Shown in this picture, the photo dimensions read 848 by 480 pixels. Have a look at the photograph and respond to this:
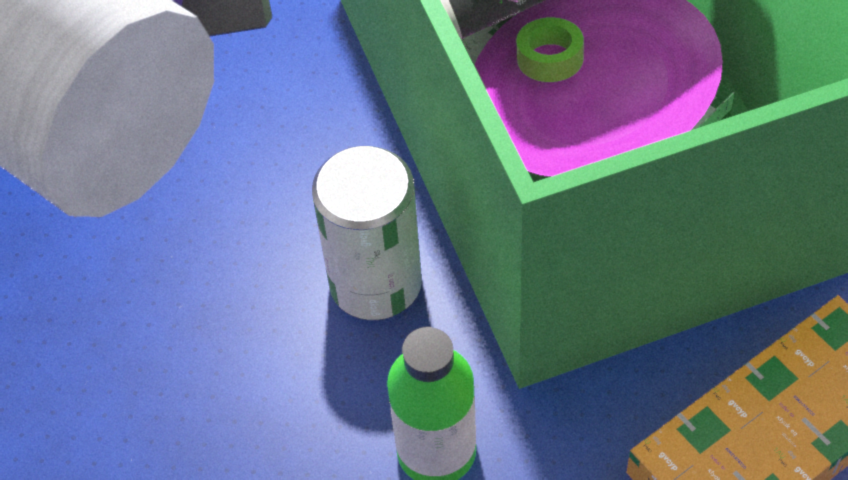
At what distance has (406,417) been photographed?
0.914 metres

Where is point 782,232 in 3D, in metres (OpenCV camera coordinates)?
(0.231, -0.005, 0.977)

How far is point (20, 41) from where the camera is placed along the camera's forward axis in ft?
1.727

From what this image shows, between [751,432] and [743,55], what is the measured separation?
30.3 centimetres

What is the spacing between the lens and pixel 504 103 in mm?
1102

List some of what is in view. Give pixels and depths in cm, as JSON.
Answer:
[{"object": "bottle", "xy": [433, 407], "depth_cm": 90.3}, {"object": "can", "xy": [368, 231], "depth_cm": 95.9}]

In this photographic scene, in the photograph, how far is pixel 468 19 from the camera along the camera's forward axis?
1071mm

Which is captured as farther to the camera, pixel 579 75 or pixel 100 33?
pixel 579 75

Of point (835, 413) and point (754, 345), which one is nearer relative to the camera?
point (835, 413)

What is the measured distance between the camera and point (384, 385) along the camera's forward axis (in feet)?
3.373

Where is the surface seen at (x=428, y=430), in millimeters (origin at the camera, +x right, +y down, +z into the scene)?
(3, 116, 918)

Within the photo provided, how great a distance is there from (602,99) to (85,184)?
59.4cm

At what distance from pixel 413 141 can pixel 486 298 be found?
145 millimetres

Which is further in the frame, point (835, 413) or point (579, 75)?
point (579, 75)

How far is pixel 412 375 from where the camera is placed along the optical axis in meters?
0.891

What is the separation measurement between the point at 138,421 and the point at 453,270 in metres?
0.243

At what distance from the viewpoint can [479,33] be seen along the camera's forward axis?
1150mm

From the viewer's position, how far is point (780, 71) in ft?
3.483
